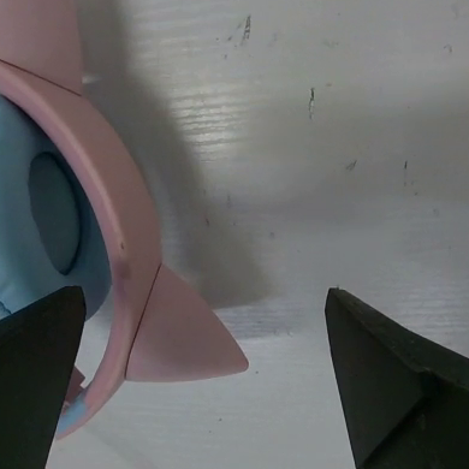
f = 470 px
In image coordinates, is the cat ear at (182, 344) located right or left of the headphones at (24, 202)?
right
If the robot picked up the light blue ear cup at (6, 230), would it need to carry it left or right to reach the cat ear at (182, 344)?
right
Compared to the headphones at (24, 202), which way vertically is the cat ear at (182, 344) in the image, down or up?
down
